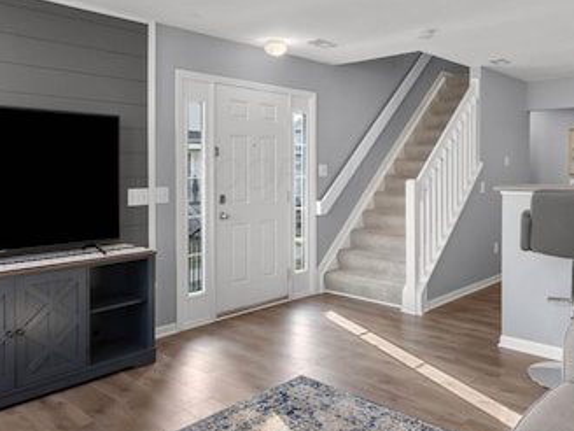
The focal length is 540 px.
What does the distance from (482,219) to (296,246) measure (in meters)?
2.02

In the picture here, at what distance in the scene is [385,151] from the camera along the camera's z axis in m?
6.46

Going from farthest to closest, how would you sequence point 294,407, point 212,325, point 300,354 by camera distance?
point 212,325 → point 300,354 → point 294,407

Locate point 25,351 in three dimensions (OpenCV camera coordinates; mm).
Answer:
(-1459, 749, 3113)

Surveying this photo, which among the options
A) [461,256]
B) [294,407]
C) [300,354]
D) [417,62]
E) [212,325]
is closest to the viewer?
[294,407]

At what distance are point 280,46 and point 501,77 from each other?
291cm

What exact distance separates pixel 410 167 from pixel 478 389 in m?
3.69

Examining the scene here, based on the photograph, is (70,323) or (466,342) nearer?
(70,323)

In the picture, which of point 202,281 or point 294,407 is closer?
point 294,407

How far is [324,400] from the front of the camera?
10.1 ft

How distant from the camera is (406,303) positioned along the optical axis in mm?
4948

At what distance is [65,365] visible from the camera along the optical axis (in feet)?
10.8

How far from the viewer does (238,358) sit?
12.4 feet

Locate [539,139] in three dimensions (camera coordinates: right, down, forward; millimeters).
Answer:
(3642, -1105, 7700)

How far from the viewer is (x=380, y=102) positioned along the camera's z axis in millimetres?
6311

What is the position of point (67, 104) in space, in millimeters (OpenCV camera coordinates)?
(-1478, -754, 3618)

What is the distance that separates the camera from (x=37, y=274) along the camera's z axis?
3135mm

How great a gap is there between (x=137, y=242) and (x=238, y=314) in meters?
1.23

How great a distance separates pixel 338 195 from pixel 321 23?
7.17ft

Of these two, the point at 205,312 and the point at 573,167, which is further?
the point at 573,167

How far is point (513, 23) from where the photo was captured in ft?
13.2

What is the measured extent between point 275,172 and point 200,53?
1.32 m

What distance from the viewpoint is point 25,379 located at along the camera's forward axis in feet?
10.2
